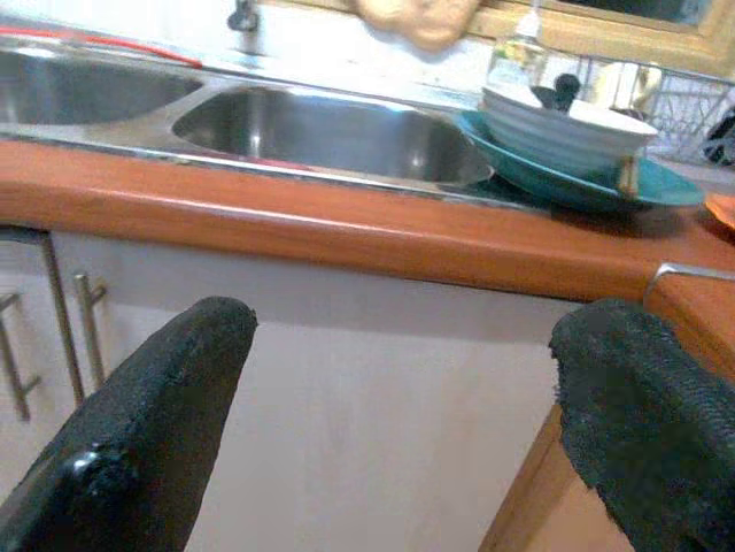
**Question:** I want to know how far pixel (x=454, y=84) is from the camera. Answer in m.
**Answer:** 0.798 m

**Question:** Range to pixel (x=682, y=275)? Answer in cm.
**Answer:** 33.2 cm

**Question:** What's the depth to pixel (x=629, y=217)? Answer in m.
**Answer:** 0.417 m

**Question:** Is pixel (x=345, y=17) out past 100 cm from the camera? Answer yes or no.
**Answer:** no

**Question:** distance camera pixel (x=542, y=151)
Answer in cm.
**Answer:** 39.8 cm

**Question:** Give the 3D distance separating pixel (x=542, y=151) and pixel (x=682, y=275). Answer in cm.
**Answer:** 14.8 cm

